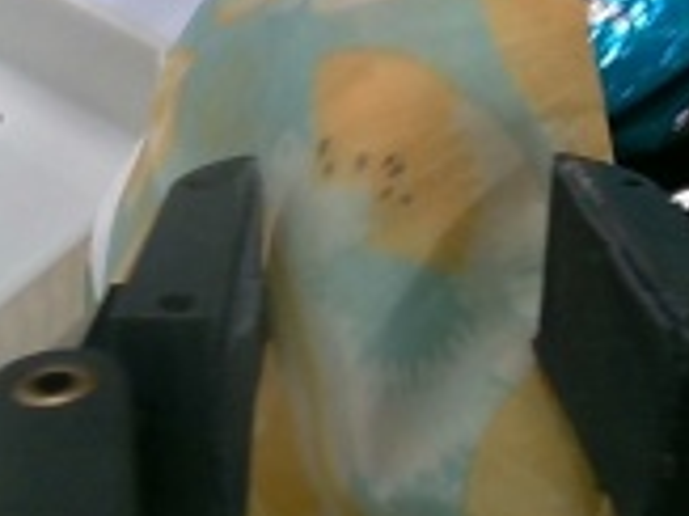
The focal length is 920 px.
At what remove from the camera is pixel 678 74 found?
0.127m

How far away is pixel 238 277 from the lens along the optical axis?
0.083m

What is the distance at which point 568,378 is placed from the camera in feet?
0.308

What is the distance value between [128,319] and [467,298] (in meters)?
0.042

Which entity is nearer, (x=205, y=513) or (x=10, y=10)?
(x=205, y=513)

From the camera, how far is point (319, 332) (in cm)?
10.8

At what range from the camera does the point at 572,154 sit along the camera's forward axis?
0.343ft

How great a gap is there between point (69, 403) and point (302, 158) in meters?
0.044

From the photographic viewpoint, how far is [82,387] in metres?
0.069

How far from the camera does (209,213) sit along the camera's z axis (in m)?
0.092

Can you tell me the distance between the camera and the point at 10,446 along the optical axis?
6.2cm

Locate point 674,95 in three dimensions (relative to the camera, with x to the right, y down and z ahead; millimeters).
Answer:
(44, -22, 122)

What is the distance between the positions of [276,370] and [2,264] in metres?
0.158

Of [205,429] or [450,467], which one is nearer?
[205,429]

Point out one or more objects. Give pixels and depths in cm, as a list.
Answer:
- printed fabric (395, 217): 9.9 cm

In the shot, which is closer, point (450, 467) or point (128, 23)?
point (450, 467)

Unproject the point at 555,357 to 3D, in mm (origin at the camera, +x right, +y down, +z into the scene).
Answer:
(22, 10, 96)
